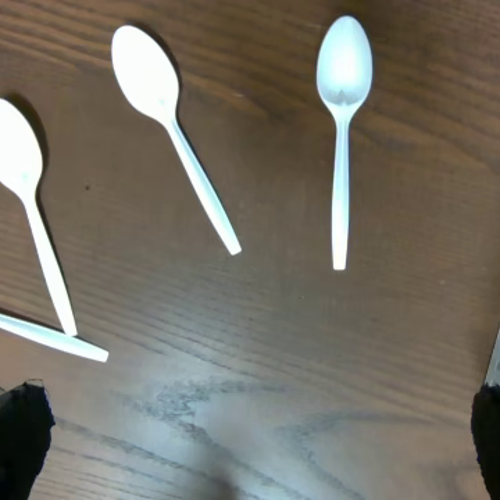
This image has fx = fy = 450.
left or right for the white spoon located at (10, 145) left
How far forward until the jaws are level with the white spoon located at (10, 145)? Give it in centimetres. Just the number. 23.5
